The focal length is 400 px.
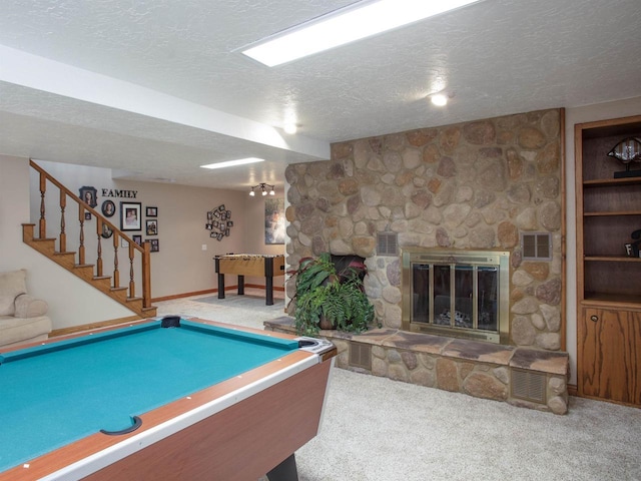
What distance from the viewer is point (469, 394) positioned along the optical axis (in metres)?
3.31

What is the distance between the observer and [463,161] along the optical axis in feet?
12.6

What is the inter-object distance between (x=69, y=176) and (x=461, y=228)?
19.8 feet

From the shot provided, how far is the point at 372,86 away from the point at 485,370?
2.37 m

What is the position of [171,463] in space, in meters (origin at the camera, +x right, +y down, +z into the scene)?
(-0.44, 0.66, 1.20)

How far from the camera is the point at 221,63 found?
2.39 metres

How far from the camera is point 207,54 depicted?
89.4 inches

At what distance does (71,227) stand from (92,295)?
1380 mm

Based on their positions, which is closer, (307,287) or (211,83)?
(211,83)

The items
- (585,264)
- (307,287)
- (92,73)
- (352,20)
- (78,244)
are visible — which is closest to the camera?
(352,20)

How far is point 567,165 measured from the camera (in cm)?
340

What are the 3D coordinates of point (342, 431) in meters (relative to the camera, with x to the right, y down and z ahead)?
(0.15, 1.30, 2.74)

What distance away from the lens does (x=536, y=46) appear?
223 centimetres

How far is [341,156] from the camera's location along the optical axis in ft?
15.3

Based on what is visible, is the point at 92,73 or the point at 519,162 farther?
the point at 519,162

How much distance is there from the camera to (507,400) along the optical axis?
3.15 metres

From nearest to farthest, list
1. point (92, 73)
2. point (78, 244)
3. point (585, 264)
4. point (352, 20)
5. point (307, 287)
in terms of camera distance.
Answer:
1. point (352, 20)
2. point (92, 73)
3. point (585, 264)
4. point (307, 287)
5. point (78, 244)

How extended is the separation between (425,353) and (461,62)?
2322 mm

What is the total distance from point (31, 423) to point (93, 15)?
1.71 m

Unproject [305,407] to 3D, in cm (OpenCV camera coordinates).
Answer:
(-7, 75, 182)

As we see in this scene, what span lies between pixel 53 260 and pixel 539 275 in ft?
19.1

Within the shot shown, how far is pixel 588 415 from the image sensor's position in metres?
2.94

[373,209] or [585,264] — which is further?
[373,209]
